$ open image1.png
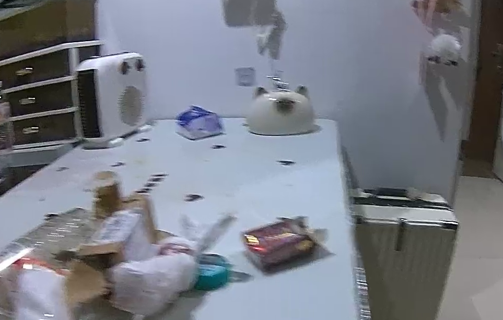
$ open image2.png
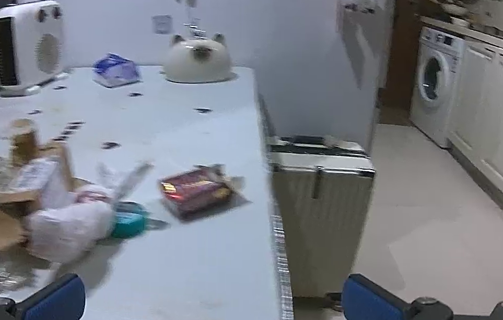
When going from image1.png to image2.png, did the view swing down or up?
down

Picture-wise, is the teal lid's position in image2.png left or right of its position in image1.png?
left

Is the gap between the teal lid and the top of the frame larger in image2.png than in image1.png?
no

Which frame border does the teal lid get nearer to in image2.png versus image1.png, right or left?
left

